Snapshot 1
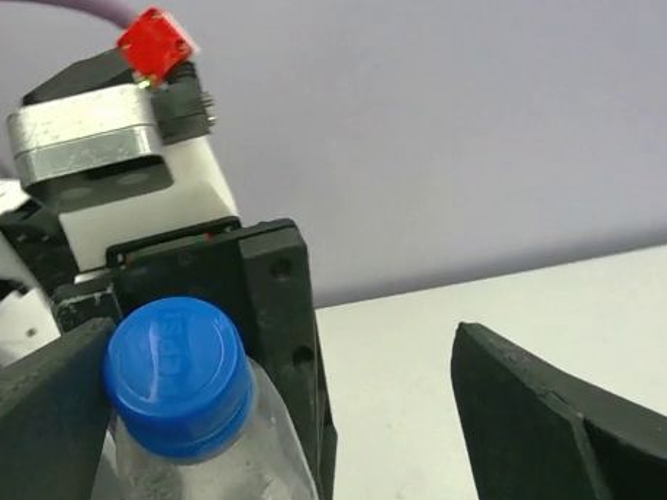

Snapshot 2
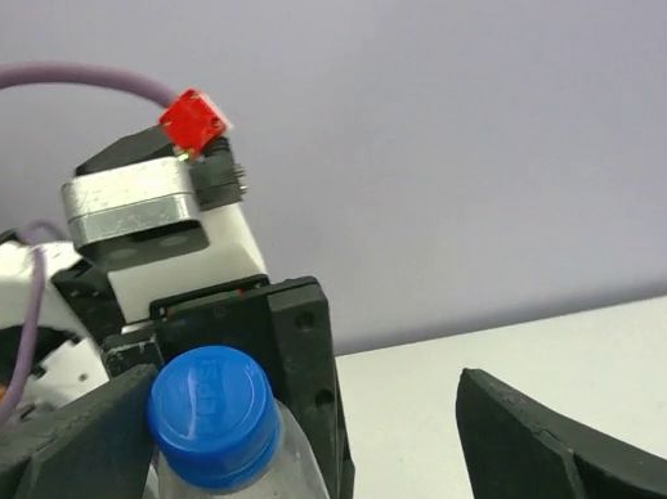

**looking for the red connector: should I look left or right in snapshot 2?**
left

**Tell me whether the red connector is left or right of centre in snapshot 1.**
left

